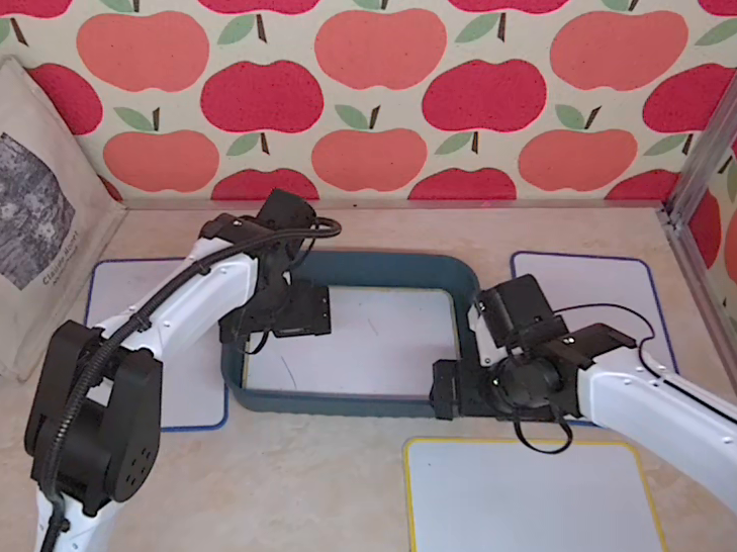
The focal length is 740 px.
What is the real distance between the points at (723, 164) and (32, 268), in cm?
105.8
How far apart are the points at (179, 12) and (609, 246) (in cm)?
75.0
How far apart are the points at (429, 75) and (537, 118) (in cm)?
19.6
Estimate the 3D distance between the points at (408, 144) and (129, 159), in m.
0.451
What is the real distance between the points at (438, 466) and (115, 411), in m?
0.517
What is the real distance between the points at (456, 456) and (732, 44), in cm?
69.9
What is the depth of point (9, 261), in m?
1.037
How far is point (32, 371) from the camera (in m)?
1.031
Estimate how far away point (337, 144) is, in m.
1.180
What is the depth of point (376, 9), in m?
1.023
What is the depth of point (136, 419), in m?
0.554
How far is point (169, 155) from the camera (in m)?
1.202
